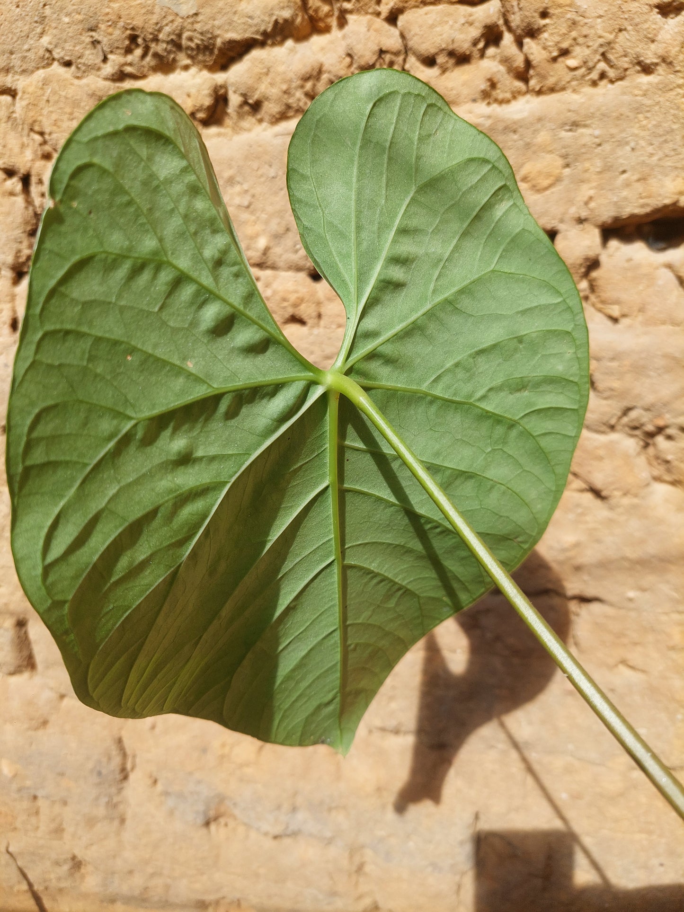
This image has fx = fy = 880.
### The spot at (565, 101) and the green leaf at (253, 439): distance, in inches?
about 8.6 inches

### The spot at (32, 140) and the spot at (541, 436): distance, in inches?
about 12.0 inches

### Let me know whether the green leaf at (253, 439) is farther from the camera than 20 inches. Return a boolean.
false

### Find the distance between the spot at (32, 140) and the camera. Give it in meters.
about 0.451 meters

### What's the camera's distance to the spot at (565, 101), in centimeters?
about 39.3 centimeters

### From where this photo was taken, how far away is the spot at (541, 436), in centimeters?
about 34.4 centimeters

